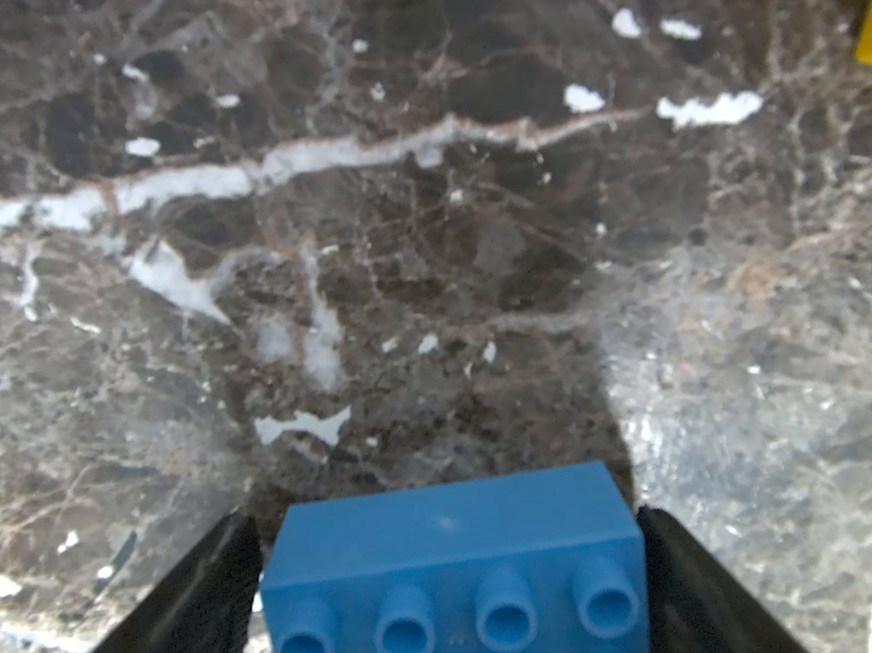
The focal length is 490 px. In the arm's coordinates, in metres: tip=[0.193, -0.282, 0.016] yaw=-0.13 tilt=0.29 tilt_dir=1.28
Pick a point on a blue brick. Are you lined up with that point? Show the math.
Blue brick: pixel (454, 586)
Spot straight below the gripper: (438, 531)
Gap right in the picture ~ 0.002 m
Gap up in the picture ~ 0.003 m
Picture right, in the arm's axes = (cos(yaw), sin(yaw)) = (cos(-0.13), sin(-0.13)) = (0.992, -0.130)
Picture up, in the arm's axes = (-sin(yaw), cos(yaw)) = (0.130, 0.992)
Move = gap right * picture right + gap up * picture up = 0.002 * (0.992, -0.130) + 0.003 * (0.130, 0.992) = (0.002, 0.003) m
Target = tip + move = (0.193, -0.282) + (0.002, 0.003) = (0.195, -0.279) m
Length of the move = sqrt(0.002**2 + 0.003**2) = 0.004 m
Lined up (within 0.02 m)? 0.004 < 0.02, so yes
